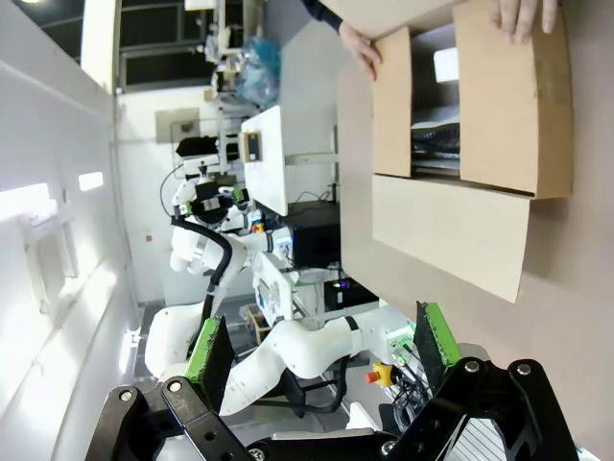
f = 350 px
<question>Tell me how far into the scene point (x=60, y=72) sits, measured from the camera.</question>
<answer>about 264.2 cm</answer>
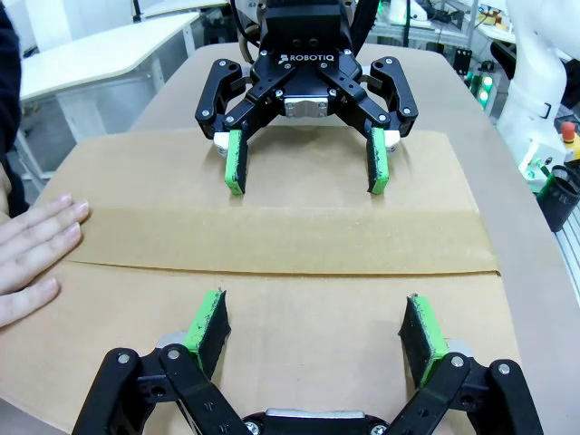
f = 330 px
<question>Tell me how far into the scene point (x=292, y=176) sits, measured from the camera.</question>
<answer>about 22.1 cm</answer>
